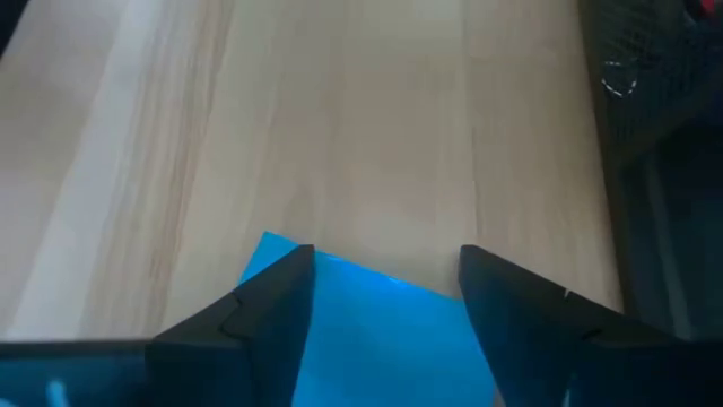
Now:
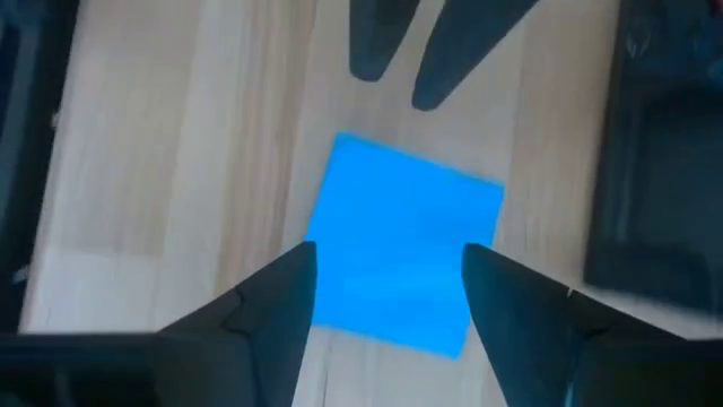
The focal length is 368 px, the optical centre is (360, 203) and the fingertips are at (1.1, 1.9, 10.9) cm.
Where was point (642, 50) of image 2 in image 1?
[628, 93]
